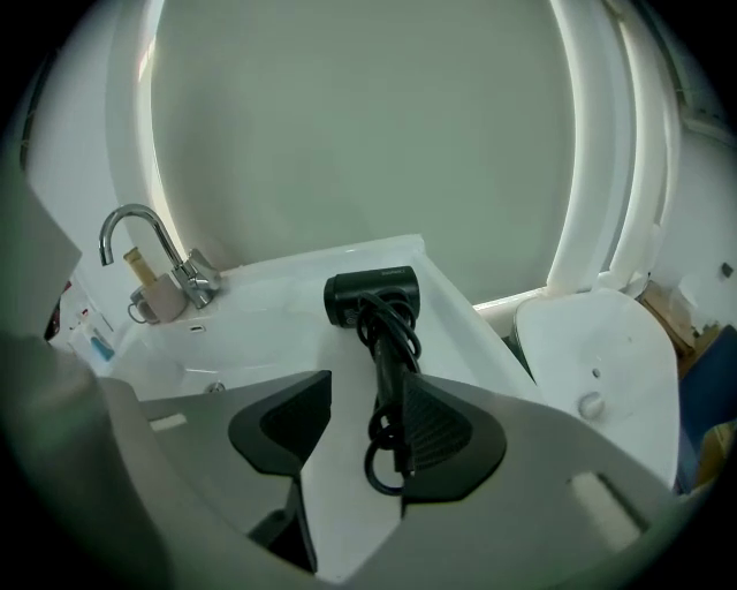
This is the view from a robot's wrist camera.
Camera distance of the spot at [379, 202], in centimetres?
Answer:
43.2 cm
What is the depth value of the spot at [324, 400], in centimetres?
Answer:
8.4 cm
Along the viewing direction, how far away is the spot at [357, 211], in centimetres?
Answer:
44.0 cm
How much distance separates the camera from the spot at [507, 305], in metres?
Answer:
0.622 m
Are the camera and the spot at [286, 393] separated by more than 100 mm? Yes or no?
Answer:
no
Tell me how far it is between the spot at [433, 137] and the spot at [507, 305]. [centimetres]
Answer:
67.9 cm
